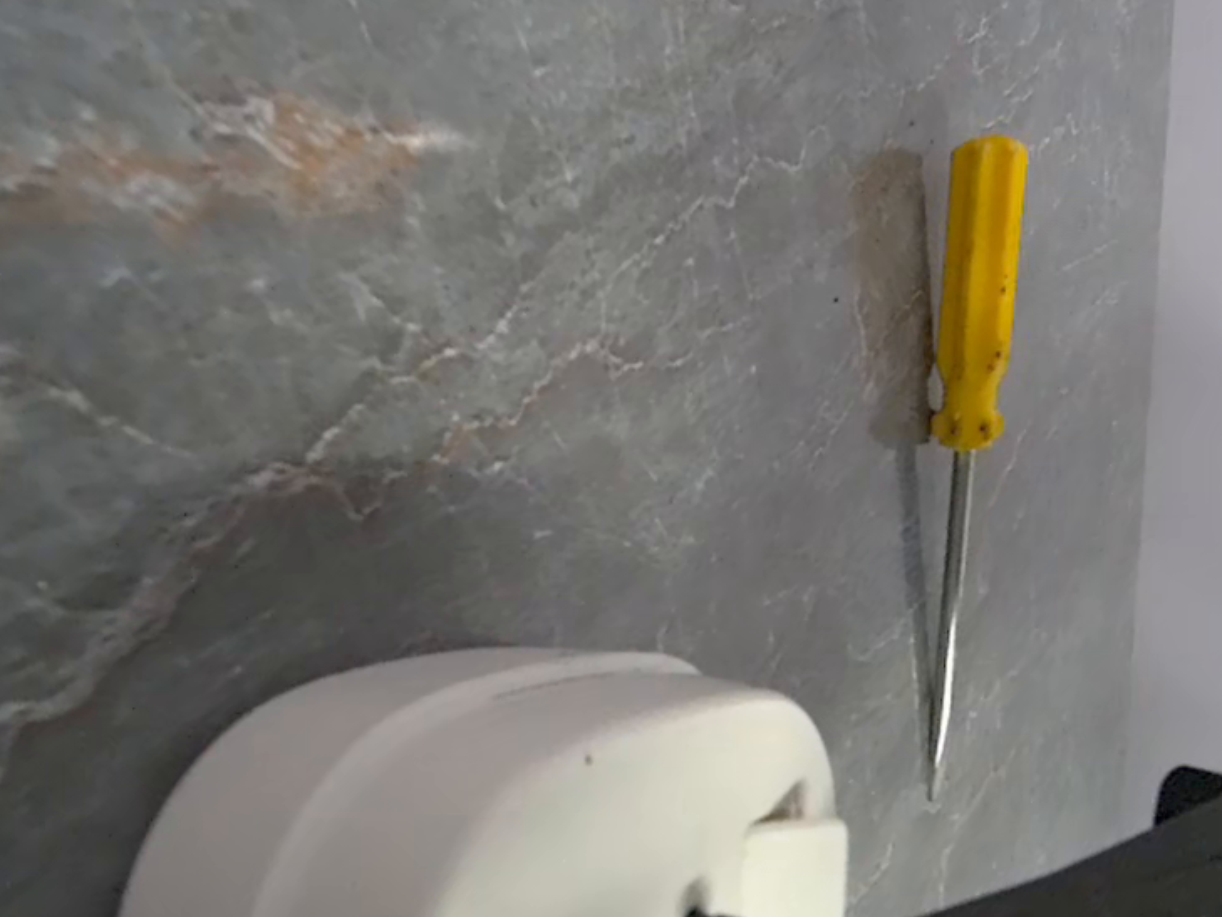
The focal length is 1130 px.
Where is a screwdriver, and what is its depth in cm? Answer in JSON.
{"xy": [983, 217], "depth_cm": 26.3}
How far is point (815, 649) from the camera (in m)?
0.24
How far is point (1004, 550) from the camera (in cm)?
35.8
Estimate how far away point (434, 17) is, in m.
0.13
